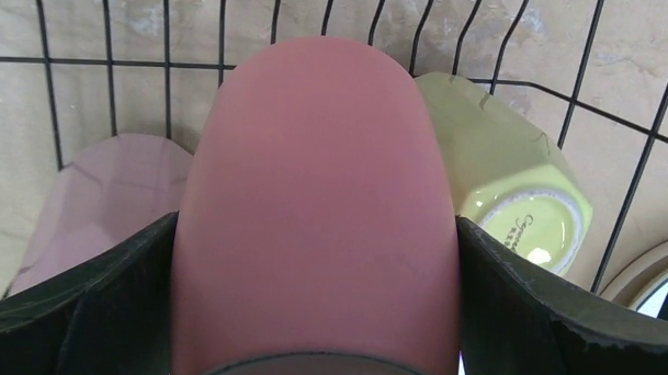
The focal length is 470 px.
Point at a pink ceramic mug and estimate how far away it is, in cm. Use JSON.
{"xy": [314, 270], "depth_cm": 9.5}
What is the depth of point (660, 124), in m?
0.361
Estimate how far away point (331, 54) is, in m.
0.139
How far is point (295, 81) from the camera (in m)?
0.127
